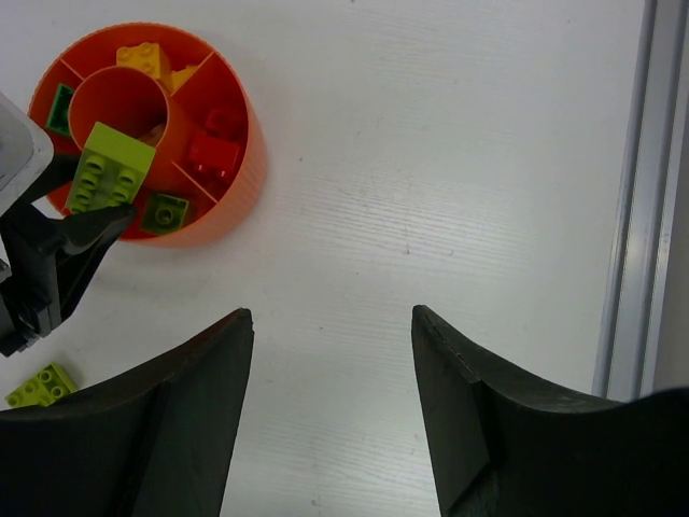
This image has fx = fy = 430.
Q1. i need the depth for point 200,60
A1. roughly 29.7 cm

Q2. Find the distance between point 434,239 and the camera.
A2. roughly 37.1 cm

Q3. Which sits further from the lens, point 612,344 or point 488,422?
A3. point 612,344

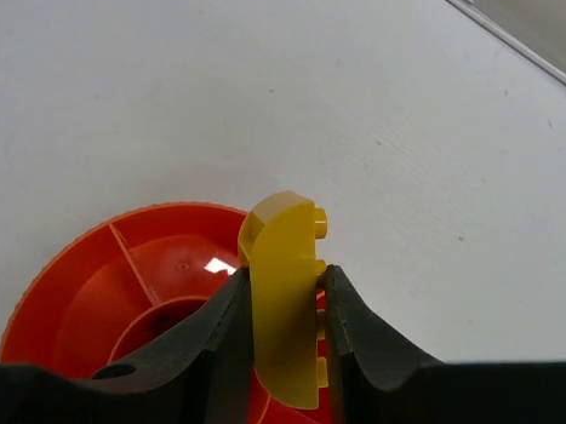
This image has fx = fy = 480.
Q4. i need the depth for point 1,351
A4. roughly 19.2 cm

Q5. Find the distance between point 415,145 and the camera.
A5. roughly 35.5 cm

Q6. Which sits further from the lens, point 85,27 or point 497,388?
A6. point 85,27

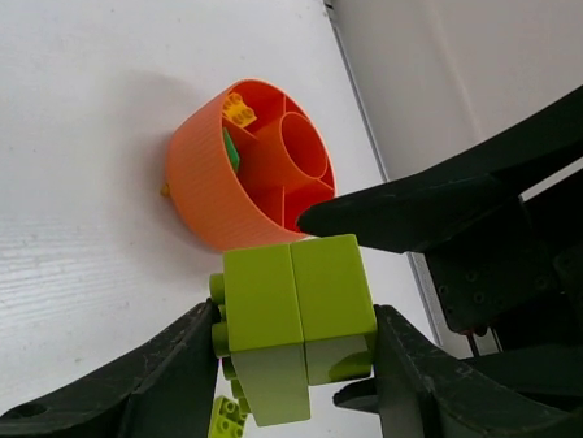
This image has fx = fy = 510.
Q7. i need the depth for point 182,403
A7. roughly 10.3 cm

Q8. Find the distance between point 395,432 and the camera.
A8. roughly 10.0 cm

Q9. Which sits further from the lens, point 208,269 or point 388,319?
A9. point 208,269

